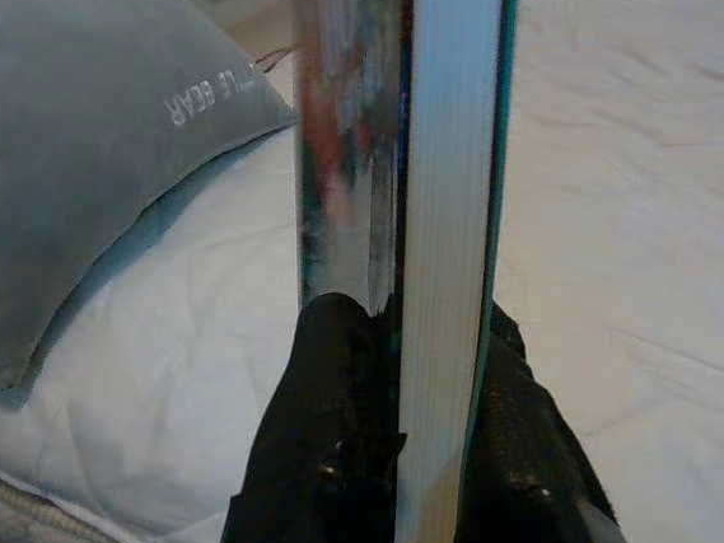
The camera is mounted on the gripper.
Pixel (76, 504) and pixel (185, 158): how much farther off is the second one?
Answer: Pixel (185, 158) is 11.5 cm farther back.
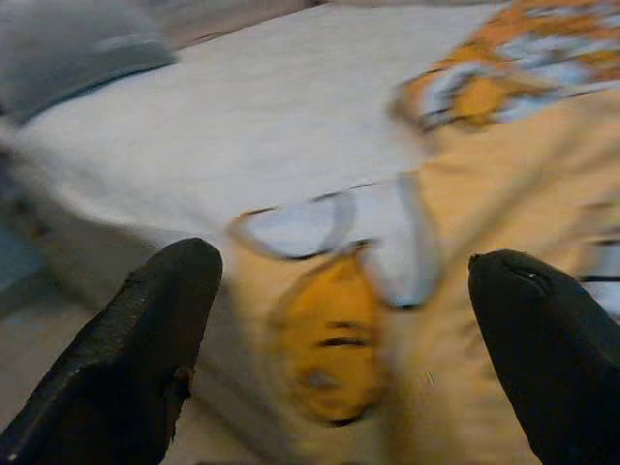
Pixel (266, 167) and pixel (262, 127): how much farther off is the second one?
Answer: Pixel (262, 127) is 10.0 cm farther back.
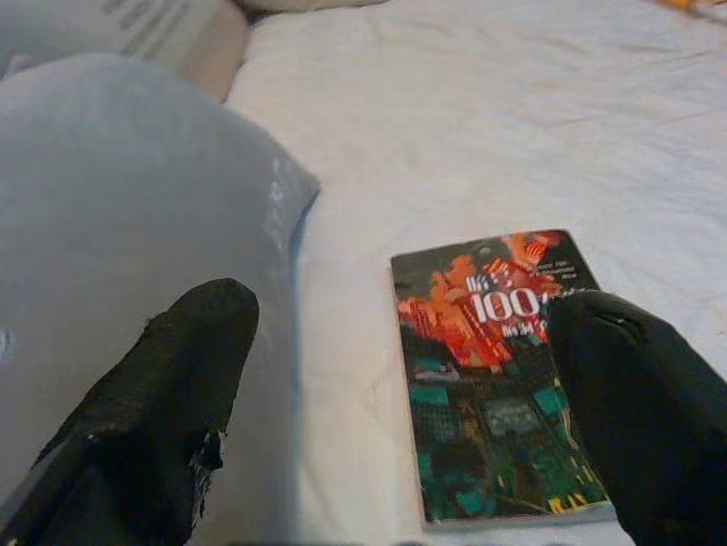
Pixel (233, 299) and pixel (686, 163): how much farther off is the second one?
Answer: Pixel (686, 163) is 37.1 cm farther back.
